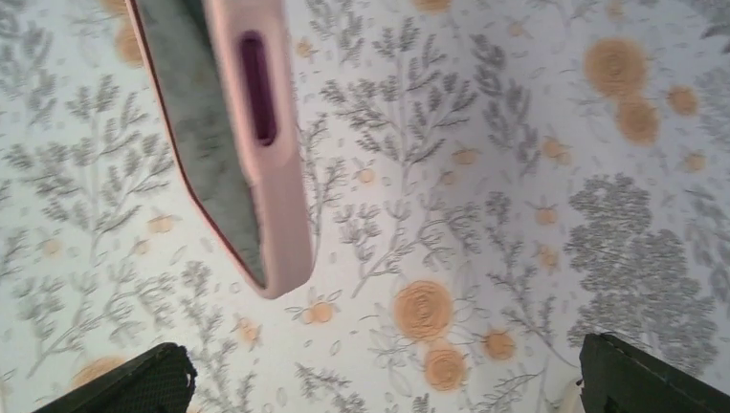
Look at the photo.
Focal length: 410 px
Next, the distance between the case at (255, 127) and the point at (243, 172). I need it in millimetres. No need to be exact.

10 mm.

Which of the case at (255, 127) or the point at (320, 60) is the shorter distance from the camera?
A: the case at (255, 127)
B: the point at (320, 60)

A: the case at (255, 127)

Who's closer to the camera, the point at (180, 227) or the point at (243, 172)?
A: the point at (243, 172)
B: the point at (180, 227)

A: the point at (243, 172)

Estimate the camera's range to the point at (692, 350).
A: 270 mm
B: 92 mm
C: 54 mm
D: 157 mm

A: 270 mm

How much distance lies between the point at (180, 227) and the point at (626, 277), point to point?
A: 511 mm
B: 300 mm
C: 870 mm
D: 176 mm

B: 300 mm

